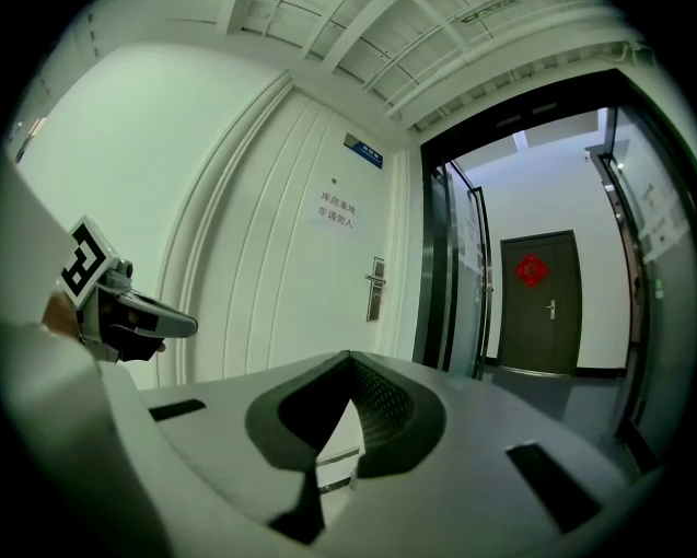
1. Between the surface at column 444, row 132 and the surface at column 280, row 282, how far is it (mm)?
About 1759 millimetres
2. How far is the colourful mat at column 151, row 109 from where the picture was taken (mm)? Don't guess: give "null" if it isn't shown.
null
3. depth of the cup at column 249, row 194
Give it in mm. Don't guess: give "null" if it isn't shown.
null
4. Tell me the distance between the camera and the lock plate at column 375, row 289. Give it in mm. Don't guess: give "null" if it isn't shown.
About 841 millimetres
